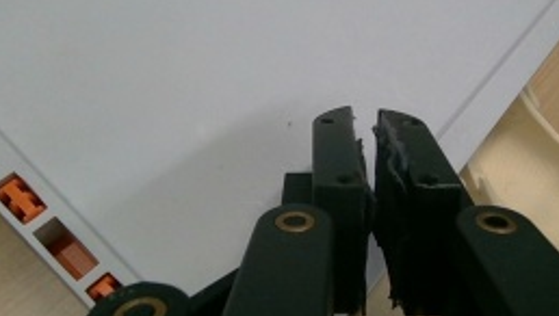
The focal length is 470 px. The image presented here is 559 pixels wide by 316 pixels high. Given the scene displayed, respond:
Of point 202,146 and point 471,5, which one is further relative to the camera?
point 471,5

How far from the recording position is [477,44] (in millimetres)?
139

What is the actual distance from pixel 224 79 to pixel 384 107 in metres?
0.042

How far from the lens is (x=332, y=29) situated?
5.14 inches

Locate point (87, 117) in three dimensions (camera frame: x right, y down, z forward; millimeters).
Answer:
(-41, -9, 105)

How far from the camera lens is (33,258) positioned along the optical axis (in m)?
0.249

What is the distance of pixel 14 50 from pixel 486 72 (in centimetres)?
12.3

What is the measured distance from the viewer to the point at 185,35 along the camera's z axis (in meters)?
0.120

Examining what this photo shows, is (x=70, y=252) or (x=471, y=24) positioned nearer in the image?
(x=70, y=252)

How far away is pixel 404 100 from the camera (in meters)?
0.125

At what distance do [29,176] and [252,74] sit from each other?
54mm

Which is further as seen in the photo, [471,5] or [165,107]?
[471,5]

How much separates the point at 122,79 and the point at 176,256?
4.4 centimetres

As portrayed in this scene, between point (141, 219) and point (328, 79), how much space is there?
5.8 cm

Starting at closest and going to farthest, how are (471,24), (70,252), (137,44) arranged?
(70,252) → (137,44) → (471,24)

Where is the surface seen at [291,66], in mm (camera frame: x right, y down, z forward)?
(3, -24, 122)

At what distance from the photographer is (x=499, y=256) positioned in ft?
0.200

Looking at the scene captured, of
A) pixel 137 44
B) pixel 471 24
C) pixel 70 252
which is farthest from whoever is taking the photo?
pixel 471 24

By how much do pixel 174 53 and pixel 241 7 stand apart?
0.024 meters

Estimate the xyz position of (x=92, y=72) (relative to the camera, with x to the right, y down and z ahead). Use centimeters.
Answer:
(-4.2, -2.0, 11.0)

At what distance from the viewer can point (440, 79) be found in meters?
0.130

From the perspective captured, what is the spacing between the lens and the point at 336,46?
5.04 inches

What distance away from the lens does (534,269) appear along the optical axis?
0.058m
